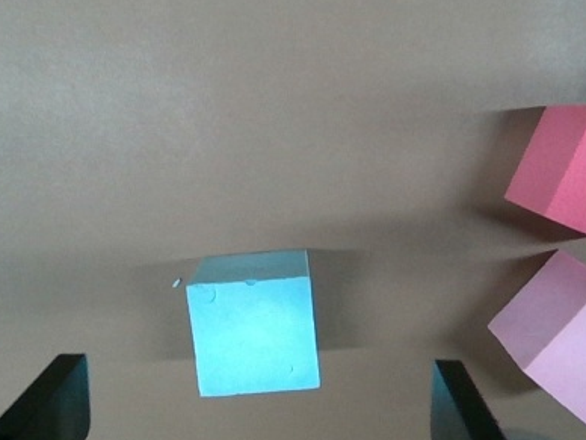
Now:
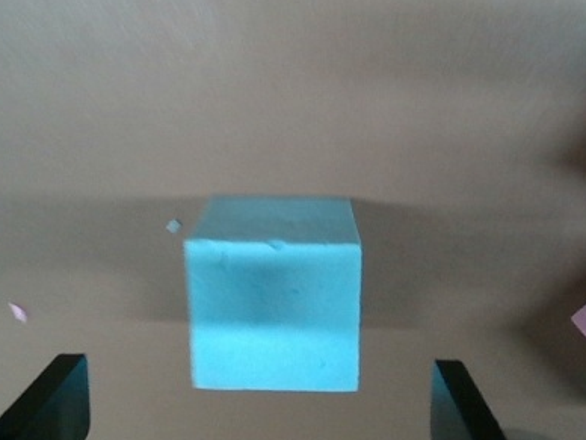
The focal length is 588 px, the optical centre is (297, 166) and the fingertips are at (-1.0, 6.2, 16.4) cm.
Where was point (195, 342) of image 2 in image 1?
[197, 361]
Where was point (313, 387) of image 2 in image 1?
[286, 387]
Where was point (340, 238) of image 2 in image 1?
[297, 273]
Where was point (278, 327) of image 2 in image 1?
[257, 343]
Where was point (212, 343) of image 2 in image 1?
[210, 361]
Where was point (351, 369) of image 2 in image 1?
[312, 370]
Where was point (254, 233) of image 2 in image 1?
[235, 276]
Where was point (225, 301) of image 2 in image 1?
[217, 328]
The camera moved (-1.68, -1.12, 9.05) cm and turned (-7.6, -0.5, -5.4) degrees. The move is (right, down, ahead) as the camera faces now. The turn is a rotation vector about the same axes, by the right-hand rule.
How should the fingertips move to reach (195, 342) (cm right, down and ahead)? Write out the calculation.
Same point in image 1: (197, 361)
Lens distortion: small
Corrected for the turn = (197, 361) rotated by (7.6, 0.5, 5.4) degrees = (192, 268)
Disparity in y = 268 - 342 = -74 px
Pixels from centre = 268 - 166 = 102 px
Depth = (focal length · move down - pixels from centre · move ahead) / disparity = (588 · (-1.12) - 102 · 9.05) / (-74) = (-658.56 - 923.1) / (-74) = -1581.66 / (-74) = 21.4 cm
Right of the camera = (x - centre x) · depth / focal length = (195 - 297) · 21.4 / 588 = -3.7 cm
Down from the camera = (y - centre y) · depth / focal length = (342 - 166) · 21.4 / 588 = 6.4 cm
From the fingertips = (right, down, depth) - fingertips = (-3.7, 6.4, 21.4) - (-1.0, 6.2, 16.4) = (-2.7, 0.2, 5.0) cm
If I closed now, would that point be between the fingertips? no
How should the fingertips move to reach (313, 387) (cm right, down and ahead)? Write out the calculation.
Same point in image 1: (286, 387)
Lens distortion: small
Corrected for the turn = (286, 387) rotated by (7.6, 0.5, 5.4) degrees = (275, 300)
Disparity in y = 300 - 387 = -87 px
Pixels from centre = 300 - 166 = 134 px
Depth = (focal length · move down - pixels from centre · move ahead) / disparity = (588 · (-1.12) - 134 · 9.05) / (-87) = (-658.56 - 1212.7) / (-87) = -1871.26 / (-87) = 21.5 cm
Right of the camera = (x - centre x) · depth / focal length = (313 - 297) · 21.5 / 588 = 0.6 cm
Down from the camera = (y - centre y) · depth / focal length = (387 - 166) · 21.5 / 588 = 8.1 cm
From the fingertips = (right, down, depth) - fingertips = (0.6, 8.1, 21.5) - (-1.0, 6.2, 16.4) = (1.6, 1.9, 5.1) cm
If I closed now, would that point be between the fingertips? no
